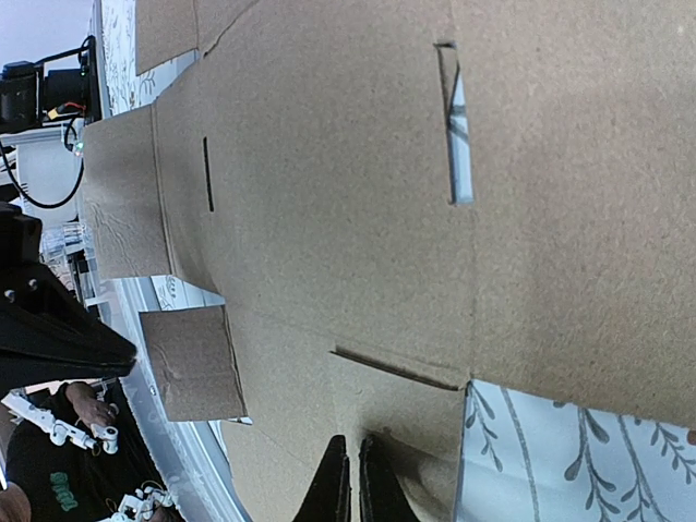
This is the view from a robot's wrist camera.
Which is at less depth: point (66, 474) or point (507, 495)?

point (507, 495)

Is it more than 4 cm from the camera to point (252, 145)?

yes

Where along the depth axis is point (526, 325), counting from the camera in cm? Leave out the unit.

6.1

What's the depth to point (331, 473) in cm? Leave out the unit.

7.2

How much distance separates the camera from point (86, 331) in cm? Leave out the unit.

14.1

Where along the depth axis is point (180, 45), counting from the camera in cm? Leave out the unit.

12.9

